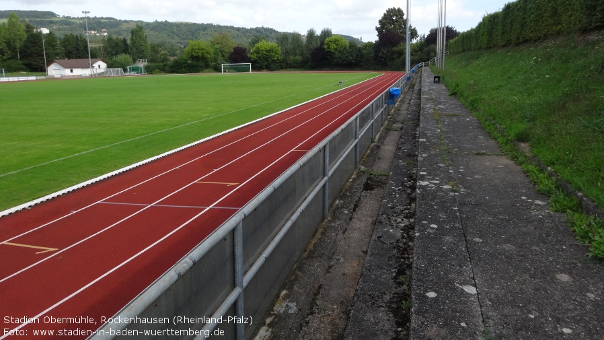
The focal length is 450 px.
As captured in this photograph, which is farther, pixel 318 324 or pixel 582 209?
pixel 582 209

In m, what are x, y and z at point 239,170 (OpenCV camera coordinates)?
(-1.32, 0.01, 9.62)

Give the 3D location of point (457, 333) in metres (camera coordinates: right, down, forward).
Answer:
(1.11, 1.16, 3.23)

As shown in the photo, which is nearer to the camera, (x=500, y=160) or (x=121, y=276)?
(x=121, y=276)

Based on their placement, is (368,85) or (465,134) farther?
(368,85)

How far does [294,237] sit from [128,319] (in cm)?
316

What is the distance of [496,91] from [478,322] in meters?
14.0

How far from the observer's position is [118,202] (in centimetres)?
772

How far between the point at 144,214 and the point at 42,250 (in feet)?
5.02

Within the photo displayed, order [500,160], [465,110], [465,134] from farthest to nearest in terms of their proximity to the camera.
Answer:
1. [465,110]
2. [465,134]
3. [500,160]

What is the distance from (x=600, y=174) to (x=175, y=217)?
5.80m

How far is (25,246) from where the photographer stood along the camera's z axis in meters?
6.12

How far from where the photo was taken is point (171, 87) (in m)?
39.2

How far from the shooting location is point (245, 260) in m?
3.65

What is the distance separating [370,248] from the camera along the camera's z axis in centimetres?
535

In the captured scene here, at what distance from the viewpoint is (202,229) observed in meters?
6.41

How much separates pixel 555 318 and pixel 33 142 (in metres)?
14.6

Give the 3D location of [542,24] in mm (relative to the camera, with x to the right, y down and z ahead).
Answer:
(11266, -6807, 21312)

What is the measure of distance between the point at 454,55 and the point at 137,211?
5757 centimetres

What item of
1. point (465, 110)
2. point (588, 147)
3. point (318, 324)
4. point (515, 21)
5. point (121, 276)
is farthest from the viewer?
point (515, 21)

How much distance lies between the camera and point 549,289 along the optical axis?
3.78 metres

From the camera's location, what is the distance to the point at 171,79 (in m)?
58.7

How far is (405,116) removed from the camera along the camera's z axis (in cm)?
1844
